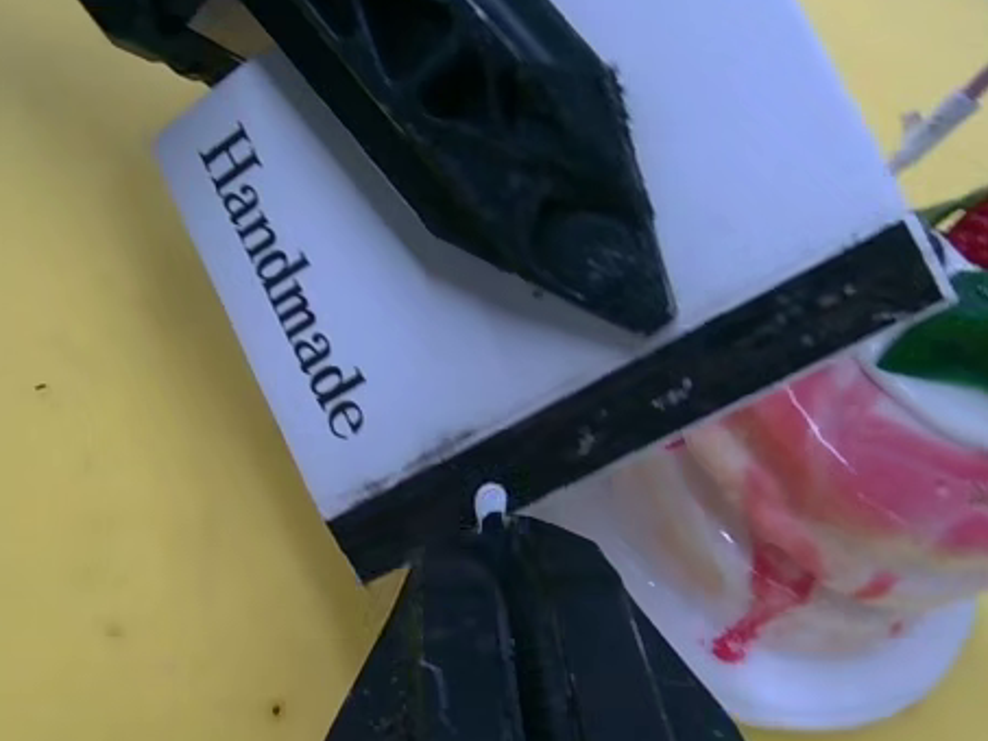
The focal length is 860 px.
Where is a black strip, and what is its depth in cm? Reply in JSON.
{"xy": [877, 284], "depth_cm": 9.6}
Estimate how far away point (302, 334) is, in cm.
12.2
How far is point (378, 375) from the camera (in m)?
0.118
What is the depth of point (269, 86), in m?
0.119
